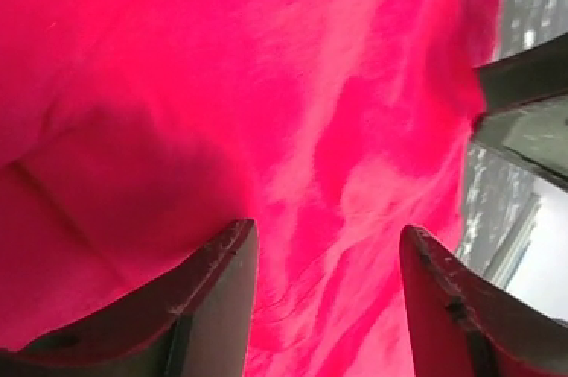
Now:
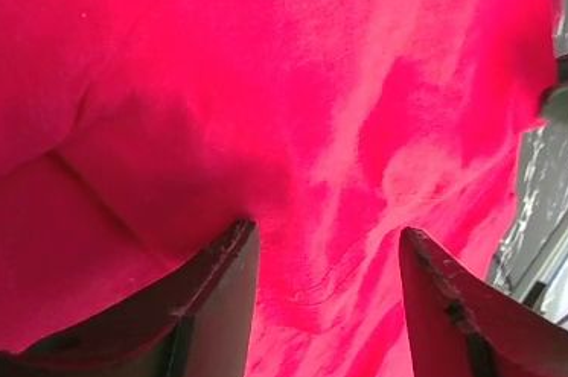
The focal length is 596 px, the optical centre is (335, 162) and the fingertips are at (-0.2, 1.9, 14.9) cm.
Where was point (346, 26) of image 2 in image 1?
[301, 46]
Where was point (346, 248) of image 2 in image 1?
[305, 266]
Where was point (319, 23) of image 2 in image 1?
[275, 42]
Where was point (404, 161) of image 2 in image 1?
[360, 179]
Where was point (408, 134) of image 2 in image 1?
[362, 153]
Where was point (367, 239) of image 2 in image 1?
[326, 256]
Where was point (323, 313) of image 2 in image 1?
[285, 331]
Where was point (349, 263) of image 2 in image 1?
[308, 281]
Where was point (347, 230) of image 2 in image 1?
[306, 248]
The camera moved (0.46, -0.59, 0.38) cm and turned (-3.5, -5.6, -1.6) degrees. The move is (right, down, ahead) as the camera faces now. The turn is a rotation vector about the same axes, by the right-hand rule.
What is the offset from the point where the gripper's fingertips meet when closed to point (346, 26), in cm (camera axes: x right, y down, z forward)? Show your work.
Same point in image 1: (301, 46)
Lens distortion: small
Without the rotation = (301, 46) rotated by (3.5, 5.6, 1.6) degrees = (363, 8)
Shift in y = 8 - 26 = -18 px
Pixels from centre = 8 - 162 = -154 px
Depth = (focal length * move down - pixels from centre * move ahead) / shift = (596 * (-0.59) - (-154) * 0.38) / (-18) = (-351.64 - (-58.52)) / (-18) = -293.12 / (-18) = 16.3 cm
Right of the camera = (x - centre x) * depth / focal length = (346 - 335) * 16.3 / 596 = 0.3 cm
Down from the camera = (y - centre y) * depth / focal length = (26 - 162) * 16.3 / 596 = -3.7 cm
Offset = (right, down, depth) - fingertips = (0.3, -3.7, 16.3) - (-0.2, 1.9, 14.9) = (0.5, -5.6, 1.4) cm
Between the fingers? no
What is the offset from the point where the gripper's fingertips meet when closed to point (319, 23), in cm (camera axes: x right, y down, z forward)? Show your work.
Same point in image 1: (275, 42)
Lens distortion: small
Without the rotation = (275, 42) rotated by (3.5, 5.6, 1.6) degrees = (337, 3)
Shift in y = 3 - 23 = -20 px
Pixels from centre = 3 - 162 = -159 px
Depth = (focal length * move down - pixels from centre * move ahead) / shift = (596 * (-0.59) - (-159) * 0.38) / (-20) = (-351.64 - (-60.42)) / (-20) = -291.22 / (-20) = 14.6 cm
Right of the camera = (x - centre x) * depth / focal length = (319 - 335) * 14.6 / 596 = -0.4 cm
Down from the camera = (y - centre y) * depth / focal length = (23 - 162) * 14.6 / 596 = -3.4 cm
Offset = (right, down, depth) - fingertips = (-0.4, -3.4, 14.6) - (-0.2, 1.9, 14.9) = (-0.2, -5.3, -0.3) cm
Between the fingers? no
